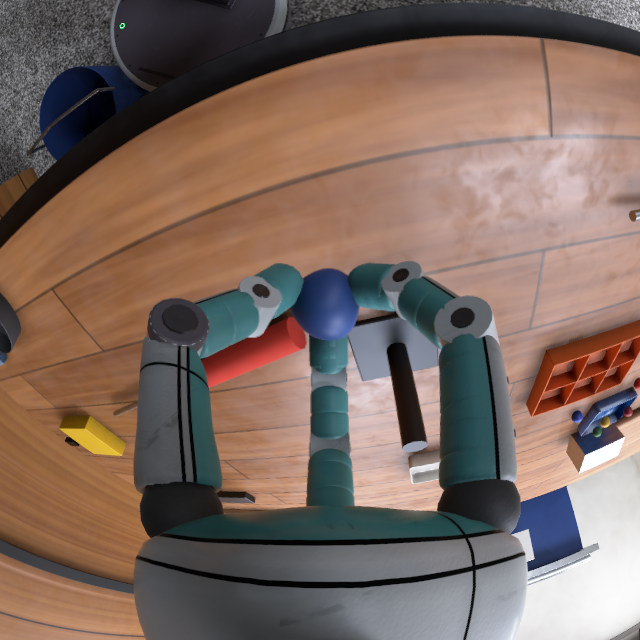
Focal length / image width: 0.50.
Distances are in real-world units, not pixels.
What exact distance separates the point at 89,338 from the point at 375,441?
495 millimetres

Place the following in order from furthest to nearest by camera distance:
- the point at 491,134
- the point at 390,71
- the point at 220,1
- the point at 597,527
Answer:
the point at 597,527 > the point at 220,1 > the point at 491,134 > the point at 390,71

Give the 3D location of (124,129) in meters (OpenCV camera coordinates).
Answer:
(-0.201, -0.195, 0.241)

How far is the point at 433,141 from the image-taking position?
0.209m

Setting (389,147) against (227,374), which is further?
(227,374)

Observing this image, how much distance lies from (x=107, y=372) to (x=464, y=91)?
1.839 feet

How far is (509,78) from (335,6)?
94.4 centimetres

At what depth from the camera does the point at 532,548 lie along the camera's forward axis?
1.918 m

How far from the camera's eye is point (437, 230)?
0.262 metres

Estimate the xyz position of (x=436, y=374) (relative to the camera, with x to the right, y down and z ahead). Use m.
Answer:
(0.156, 0.073, 0.402)

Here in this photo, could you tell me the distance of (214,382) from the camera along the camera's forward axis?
35.8 centimetres

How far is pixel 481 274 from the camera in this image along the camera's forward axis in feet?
0.960

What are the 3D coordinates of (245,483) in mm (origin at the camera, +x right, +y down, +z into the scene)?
(-189, 414, 716)

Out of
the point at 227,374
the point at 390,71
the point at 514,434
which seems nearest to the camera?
the point at 514,434

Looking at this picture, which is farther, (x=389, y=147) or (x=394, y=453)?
(x=394, y=453)

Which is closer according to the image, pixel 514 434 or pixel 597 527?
pixel 514 434

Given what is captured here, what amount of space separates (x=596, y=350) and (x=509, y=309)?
0.190m

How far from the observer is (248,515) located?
39mm

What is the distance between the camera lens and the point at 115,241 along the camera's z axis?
0.872 ft

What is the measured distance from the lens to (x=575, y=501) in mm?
3276

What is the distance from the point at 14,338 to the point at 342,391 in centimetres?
53.2

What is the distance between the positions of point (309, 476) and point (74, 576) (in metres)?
1.453

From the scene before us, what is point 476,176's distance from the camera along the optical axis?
22.5 centimetres
